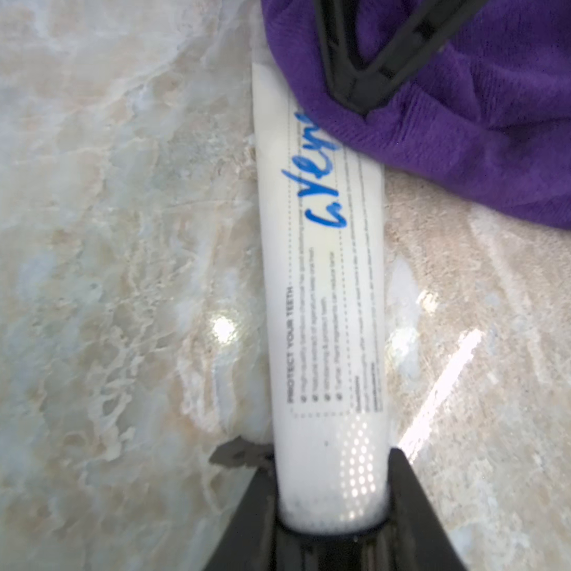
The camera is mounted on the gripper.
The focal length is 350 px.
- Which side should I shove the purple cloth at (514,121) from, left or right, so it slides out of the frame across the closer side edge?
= left
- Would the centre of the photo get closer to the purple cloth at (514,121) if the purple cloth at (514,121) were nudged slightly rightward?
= no
